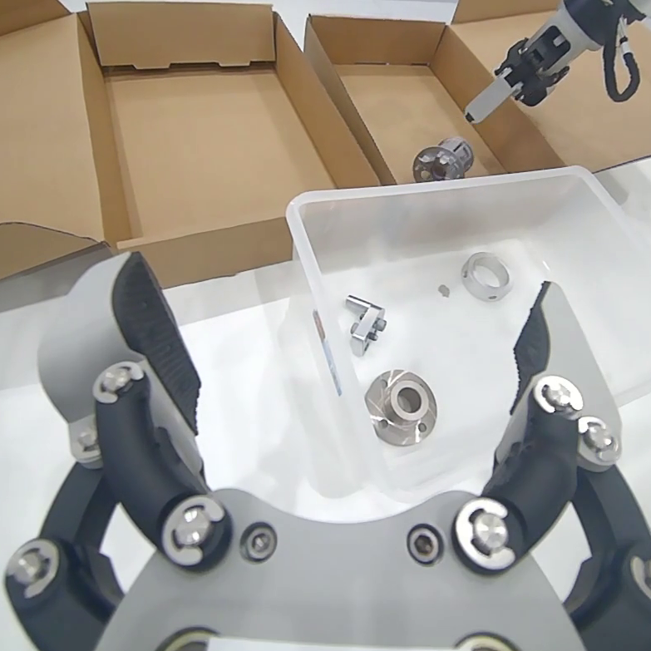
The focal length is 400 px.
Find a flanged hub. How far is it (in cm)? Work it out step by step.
Location: (401, 404)
Edges: (389, 370), (415, 444)
Size in pixels = sqrt((415 - 389)^2 + (444 - 370)^2) = 78 px
Actual size: about 5.7 cm
Depth = focal length * actual size / size in pixels = 400 * 5.7 / 78 = 29.2 cm
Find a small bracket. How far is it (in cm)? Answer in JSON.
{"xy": [363, 325], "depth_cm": 33.3}
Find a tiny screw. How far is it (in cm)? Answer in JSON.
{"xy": [442, 290], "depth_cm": 38.2}
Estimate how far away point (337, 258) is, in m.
0.364
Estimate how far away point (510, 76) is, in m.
0.359
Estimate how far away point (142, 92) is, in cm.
44.8
